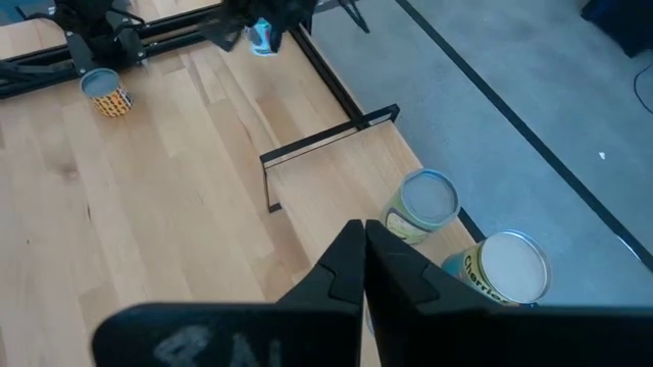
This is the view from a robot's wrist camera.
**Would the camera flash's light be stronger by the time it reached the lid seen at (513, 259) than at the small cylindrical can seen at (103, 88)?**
yes

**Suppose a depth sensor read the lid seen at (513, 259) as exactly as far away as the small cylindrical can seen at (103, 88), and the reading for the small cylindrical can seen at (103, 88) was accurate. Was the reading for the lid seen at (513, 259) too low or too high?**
too high

